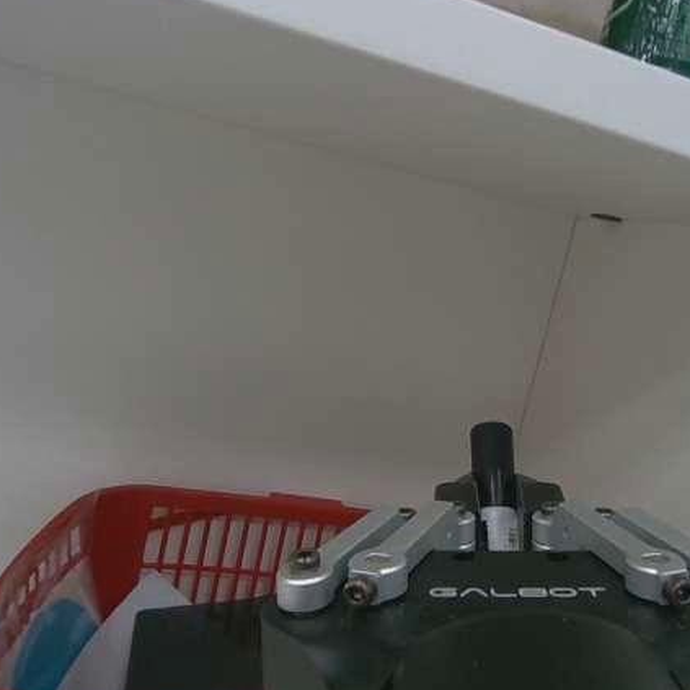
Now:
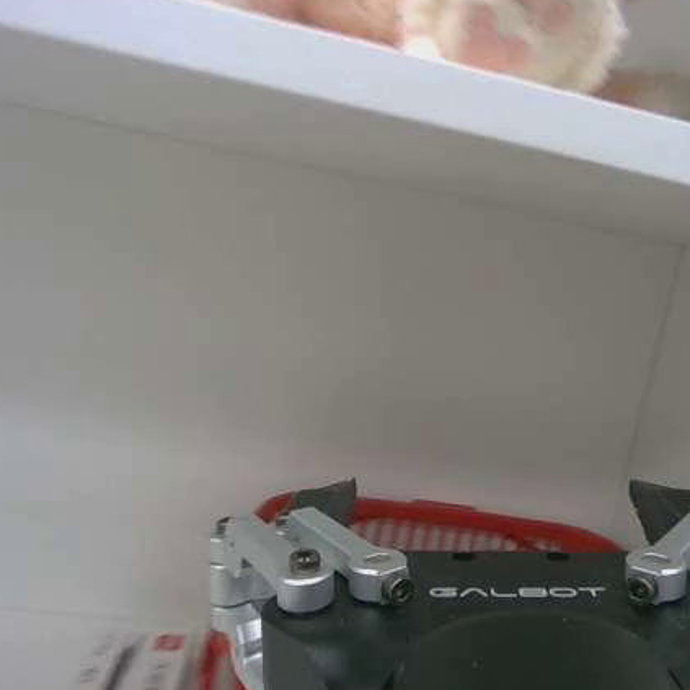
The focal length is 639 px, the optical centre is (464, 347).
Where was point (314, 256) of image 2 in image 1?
[148, 208]
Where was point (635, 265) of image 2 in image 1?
[525, 236]
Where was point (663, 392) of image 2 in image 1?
[550, 377]
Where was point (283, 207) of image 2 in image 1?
[109, 147]
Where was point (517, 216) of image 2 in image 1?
[393, 173]
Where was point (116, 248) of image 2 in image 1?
out of view
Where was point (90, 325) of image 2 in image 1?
out of view
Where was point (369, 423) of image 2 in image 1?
[217, 405]
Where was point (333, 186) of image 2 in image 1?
[172, 125]
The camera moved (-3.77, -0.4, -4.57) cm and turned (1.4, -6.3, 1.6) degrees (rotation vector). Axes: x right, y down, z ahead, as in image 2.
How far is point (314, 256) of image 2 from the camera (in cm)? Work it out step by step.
Same point in image 1: (148, 208)
Lens distortion: small
Corrected for the turn = (148, 208) rotated by (-1.4, 6.3, -1.6) degrees = (229, 238)
Disparity in x = 229 - 314 = -85 px
Pixels from centre = 229 - 464 = -235 px
Depth = (focal length * move right - pixels from centre * move ahead) / disparity = (639 * (-3.77) - (-235) * (-4.57)) / (-85) = (-2409.03 - 1073.95) / (-85) = -3482.98 / (-85) = 41.0 cm
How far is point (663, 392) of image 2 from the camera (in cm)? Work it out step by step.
Same point in image 1: (550, 377)
Lens distortion: small
Corrected for the turn = (550, 377) rotated by (-1.4, 6.3, -1.6) degrees = (624, 390)
Disparity in x = 624 - 663 = -39 px
Pixels from centre = 624 - 464 = 160 px
Depth = (focal length * move right - pixels from centre * move ahead) / disparity = (639 * (-3.77) - 160 * (-4.57)) / (-39) = (-2409.03 - (-731.2)) / (-39) = -1677.83 / (-39) = 43.0 cm
